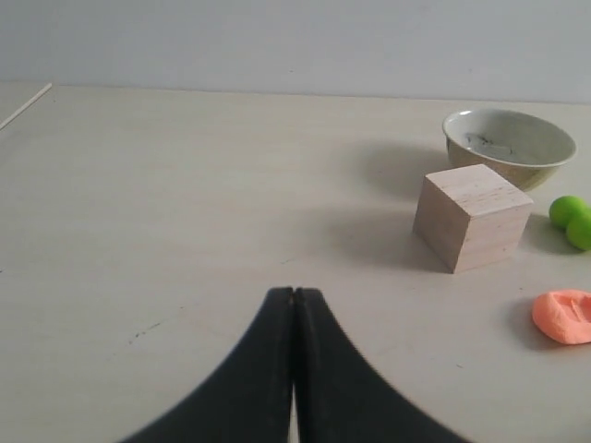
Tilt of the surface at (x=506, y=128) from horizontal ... 74 degrees
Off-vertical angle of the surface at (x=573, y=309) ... 85 degrees
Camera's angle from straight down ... 51 degrees
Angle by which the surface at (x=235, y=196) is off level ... 0 degrees
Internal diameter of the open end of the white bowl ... 121 mm
